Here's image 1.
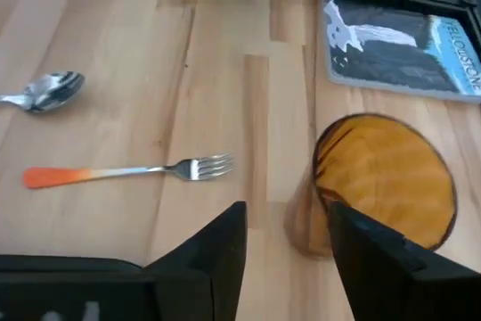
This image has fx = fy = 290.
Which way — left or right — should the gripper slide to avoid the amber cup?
left
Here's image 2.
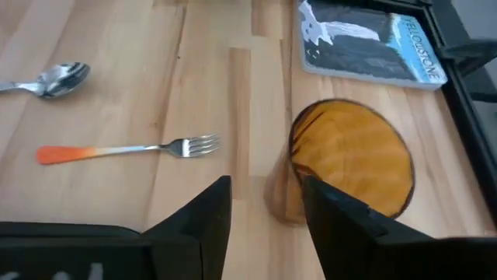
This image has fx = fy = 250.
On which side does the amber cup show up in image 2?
right
